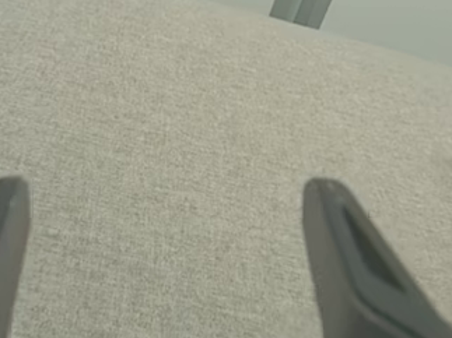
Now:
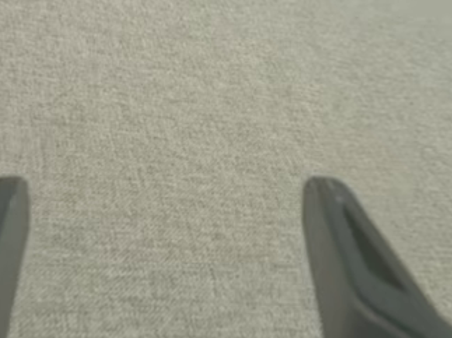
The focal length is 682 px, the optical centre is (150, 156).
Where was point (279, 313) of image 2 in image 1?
out of view
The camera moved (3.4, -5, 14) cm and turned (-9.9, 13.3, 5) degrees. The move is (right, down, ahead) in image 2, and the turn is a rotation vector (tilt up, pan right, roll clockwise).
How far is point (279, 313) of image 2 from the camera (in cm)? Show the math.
Match in image 1: out of view, so can't triangulate
Estimated depth ≈ 17.1 cm
